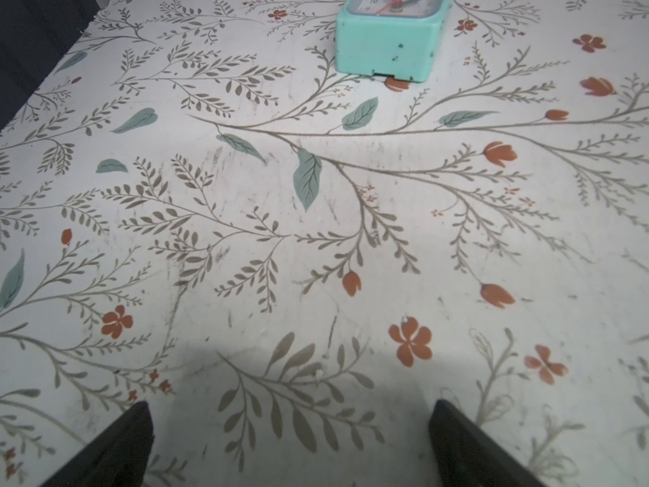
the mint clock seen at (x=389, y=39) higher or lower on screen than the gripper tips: higher
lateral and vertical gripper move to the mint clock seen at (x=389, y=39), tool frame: right by 5.8 cm and up by 11.7 cm
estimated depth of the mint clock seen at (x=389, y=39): 16.3 cm
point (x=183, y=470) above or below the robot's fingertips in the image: below
